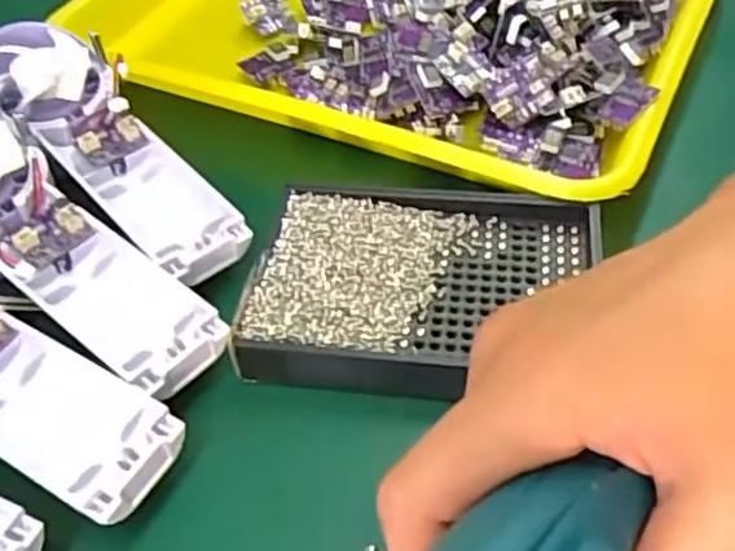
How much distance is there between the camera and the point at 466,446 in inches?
6.84

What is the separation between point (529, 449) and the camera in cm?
17.2

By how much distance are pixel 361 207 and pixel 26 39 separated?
0.644ft

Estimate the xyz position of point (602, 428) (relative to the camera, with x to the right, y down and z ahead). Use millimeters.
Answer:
(53, 34, 170)

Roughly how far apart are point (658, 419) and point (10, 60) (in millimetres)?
340

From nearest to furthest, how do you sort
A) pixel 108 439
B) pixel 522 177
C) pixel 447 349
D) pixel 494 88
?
pixel 108 439 → pixel 447 349 → pixel 522 177 → pixel 494 88

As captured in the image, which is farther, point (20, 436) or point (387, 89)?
point (387, 89)

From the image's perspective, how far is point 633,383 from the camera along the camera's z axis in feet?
0.550

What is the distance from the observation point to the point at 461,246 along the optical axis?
12.52 inches

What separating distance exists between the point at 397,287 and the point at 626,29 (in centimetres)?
20.3

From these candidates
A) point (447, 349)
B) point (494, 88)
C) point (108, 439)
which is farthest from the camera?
point (494, 88)

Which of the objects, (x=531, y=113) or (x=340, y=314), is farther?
(x=531, y=113)

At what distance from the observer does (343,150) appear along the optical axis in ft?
1.262

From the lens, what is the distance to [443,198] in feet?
1.068

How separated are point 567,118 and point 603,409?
0.705ft

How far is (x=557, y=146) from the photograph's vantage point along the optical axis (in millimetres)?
342

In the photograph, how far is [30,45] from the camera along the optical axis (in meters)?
0.381

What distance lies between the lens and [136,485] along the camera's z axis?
0.248 meters

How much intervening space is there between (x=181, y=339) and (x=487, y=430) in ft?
0.482

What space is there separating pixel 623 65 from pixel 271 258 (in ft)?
0.663

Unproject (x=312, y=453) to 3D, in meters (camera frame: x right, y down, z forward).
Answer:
(-0.021, 0.067, 0.286)

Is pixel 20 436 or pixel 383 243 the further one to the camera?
pixel 383 243

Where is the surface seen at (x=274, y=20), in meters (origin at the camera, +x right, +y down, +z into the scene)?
(-0.055, -0.152, 0.449)
